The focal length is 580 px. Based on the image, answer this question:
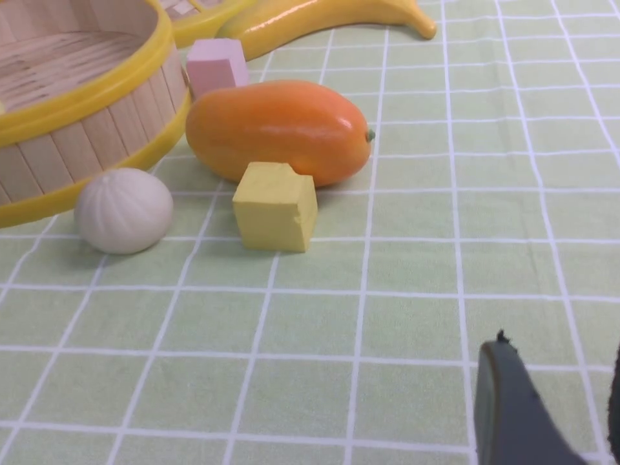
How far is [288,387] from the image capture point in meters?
0.262

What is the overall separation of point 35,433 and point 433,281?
0.646 feet

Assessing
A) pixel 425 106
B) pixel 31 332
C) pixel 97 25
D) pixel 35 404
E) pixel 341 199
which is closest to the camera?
pixel 35 404

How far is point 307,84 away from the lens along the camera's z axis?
337 mm

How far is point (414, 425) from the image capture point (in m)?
0.241

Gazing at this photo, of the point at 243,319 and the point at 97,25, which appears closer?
the point at 243,319

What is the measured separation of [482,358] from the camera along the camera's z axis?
0.103 metres

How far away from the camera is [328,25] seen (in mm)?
517

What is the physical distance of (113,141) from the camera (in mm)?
371

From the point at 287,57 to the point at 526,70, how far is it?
0.192 m

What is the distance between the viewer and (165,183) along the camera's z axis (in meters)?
0.385

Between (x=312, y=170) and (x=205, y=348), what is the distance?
116mm

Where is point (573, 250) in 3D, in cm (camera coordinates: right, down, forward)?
(13.7, 0.9, 30.1)

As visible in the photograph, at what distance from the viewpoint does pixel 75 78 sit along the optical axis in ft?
1.448

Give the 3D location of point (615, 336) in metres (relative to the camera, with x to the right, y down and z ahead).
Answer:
(0.138, 0.047, 0.260)

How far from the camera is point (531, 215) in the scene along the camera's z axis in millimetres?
323

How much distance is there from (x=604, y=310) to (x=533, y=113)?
0.556ft

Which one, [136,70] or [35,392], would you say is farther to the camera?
[136,70]

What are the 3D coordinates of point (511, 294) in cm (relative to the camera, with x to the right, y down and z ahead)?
(9.9, 3.0, 28.5)

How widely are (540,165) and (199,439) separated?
0.817 ft

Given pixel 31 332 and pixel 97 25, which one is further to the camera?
pixel 97 25

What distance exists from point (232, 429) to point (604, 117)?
1.004 ft

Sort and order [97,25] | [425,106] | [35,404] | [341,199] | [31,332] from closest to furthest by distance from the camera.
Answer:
[35,404]
[31,332]
[341,199]
[425,106]
[97,25]
